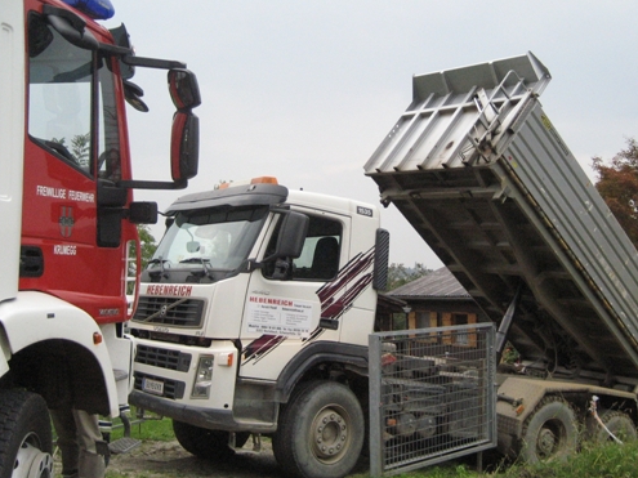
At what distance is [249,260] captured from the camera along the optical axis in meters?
6.94

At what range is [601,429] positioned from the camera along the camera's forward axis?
7.78 meters

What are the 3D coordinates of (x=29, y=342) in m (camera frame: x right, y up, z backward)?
(-1.33, -0.47, -3.68)

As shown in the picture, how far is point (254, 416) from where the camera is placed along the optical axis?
685 cm

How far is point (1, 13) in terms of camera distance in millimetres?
3698

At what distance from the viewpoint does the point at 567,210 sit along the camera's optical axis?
723 cm

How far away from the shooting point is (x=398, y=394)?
6818 mm

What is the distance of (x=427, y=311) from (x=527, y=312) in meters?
12.3

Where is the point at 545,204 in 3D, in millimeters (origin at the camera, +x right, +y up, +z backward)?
(2026, 311, -7013)

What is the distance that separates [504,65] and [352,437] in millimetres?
3676

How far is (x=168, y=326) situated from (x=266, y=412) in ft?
3.79

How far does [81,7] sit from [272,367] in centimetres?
348

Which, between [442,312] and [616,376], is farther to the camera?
[442,312]

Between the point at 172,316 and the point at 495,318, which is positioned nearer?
the point at 172,316

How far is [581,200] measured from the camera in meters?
7.43

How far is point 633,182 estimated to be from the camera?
12.7 metres

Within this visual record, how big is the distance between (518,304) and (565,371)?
1013 millimetres

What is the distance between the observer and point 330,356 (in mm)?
7246

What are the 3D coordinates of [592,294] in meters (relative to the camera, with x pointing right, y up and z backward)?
(2.59, -0.53, -7.44)

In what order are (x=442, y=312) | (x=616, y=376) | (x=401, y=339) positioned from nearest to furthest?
1. (x=401, y=339)
2. (x=616, y=376)
3. (x=442, y=312)

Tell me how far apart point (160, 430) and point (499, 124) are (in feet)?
20.7

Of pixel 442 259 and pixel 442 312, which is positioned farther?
pixel 442 312

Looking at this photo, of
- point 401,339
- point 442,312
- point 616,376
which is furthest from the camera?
point 442,312
